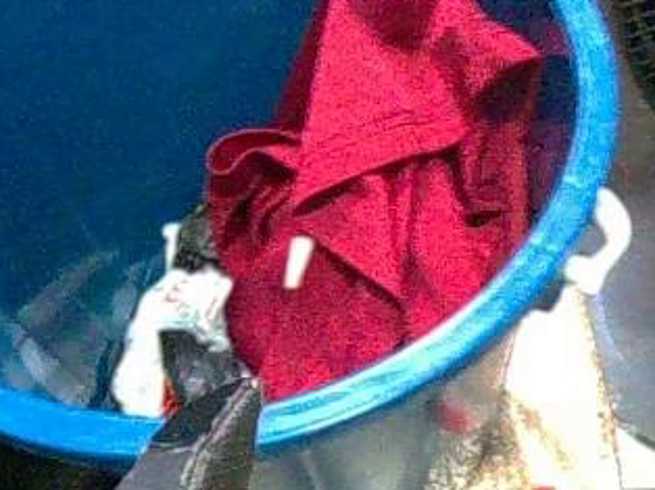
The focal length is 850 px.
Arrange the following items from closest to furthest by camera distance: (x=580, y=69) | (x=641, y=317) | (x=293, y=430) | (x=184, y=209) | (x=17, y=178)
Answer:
(x=293, y=430) < (x=580, y=69) < (x=17, y=178) < (x=184, y=209) < (x=641, y=317)

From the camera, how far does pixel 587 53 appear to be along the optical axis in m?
0.332

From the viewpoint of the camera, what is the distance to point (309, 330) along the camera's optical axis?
402 mm

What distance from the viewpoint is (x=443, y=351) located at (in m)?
0.258

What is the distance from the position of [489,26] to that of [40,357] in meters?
0.282

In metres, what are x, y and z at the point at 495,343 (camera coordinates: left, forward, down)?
(-0.052, 0.264, 0.031)

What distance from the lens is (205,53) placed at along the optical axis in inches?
19.97

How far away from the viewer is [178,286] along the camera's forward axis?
560mm

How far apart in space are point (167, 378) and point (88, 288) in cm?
7.3

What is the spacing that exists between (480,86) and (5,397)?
0.770 feet

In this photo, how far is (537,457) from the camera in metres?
0.551

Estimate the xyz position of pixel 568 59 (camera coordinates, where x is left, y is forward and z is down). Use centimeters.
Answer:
(-9.8, 34.9, -7.5)

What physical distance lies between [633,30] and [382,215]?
220 mm

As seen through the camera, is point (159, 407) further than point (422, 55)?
Yes

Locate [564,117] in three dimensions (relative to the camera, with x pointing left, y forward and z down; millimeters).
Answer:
(-97, 351, -51)

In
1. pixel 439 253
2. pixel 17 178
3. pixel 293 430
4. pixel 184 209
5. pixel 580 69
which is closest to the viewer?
pixel 293 430

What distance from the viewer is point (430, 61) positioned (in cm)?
41.6

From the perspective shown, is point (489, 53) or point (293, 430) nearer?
point (293, 430)

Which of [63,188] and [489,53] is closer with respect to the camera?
[489,53]

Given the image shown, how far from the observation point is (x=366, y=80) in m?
0.395

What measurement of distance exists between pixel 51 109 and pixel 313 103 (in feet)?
0.523

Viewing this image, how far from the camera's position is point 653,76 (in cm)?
50.3

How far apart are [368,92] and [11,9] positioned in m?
0.179
